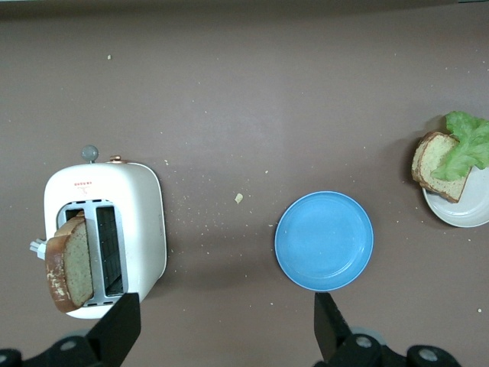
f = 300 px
### Reading the camera's view from left to right, is the gripper reached before the toaster?
Options: no | yes
no

### Trimming one side off the image so that the toaster stays in, which side goes, the right or left?
Options: left | right
right

